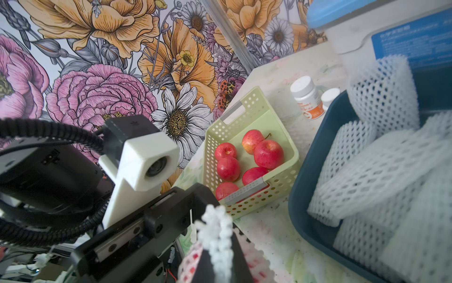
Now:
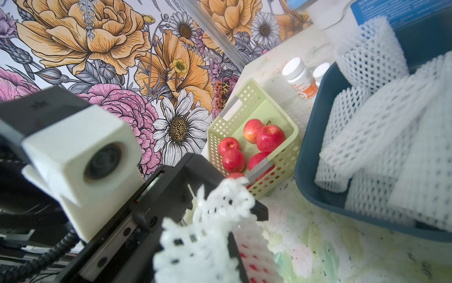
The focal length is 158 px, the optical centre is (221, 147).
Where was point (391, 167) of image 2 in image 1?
[388, 218]
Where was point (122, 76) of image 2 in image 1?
[125, 59]
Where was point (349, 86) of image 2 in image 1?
[357, 119]
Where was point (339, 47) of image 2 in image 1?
[352, 77]
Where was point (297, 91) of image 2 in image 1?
[302, 109]
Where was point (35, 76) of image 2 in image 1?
[32, 45]
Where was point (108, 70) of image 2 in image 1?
[111, 51]
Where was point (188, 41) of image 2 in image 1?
[198, 34]
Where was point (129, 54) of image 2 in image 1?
[135, 37]
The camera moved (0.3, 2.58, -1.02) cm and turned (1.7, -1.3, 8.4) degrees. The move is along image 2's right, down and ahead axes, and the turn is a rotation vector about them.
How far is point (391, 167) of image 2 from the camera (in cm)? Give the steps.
Same point in image 1: (388, 218)
Lens distortion: small, but non-square pixels can throw off triangulation
Depth by eye ≈ 15.3 cm
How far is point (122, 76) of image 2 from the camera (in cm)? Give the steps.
Same point in image 1: (125, 59)
Lens distortion: small, but non-square pixels can throw off triangulation
Depth by eye ≈ 58.8 cm
